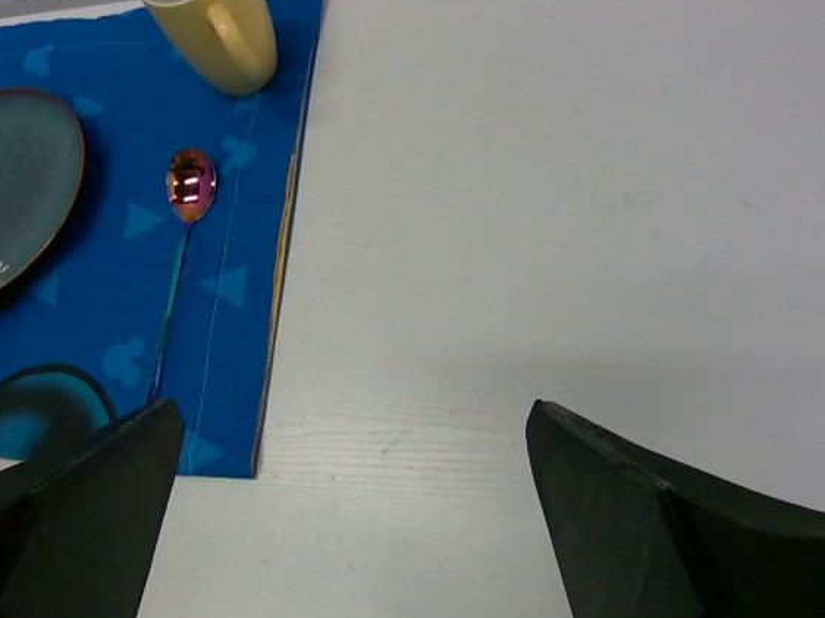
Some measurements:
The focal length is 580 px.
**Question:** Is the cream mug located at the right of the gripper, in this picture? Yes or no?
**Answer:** No

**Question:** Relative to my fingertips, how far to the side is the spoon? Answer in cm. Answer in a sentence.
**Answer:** The side offset from the fingertips to the spoon works out to 12.1 centimeters to the left.

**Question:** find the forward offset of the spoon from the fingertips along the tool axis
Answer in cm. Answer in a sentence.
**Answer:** The forward distance from the fingertips along the gripper's pointing direction to the spoon is 28.6 centimeters.

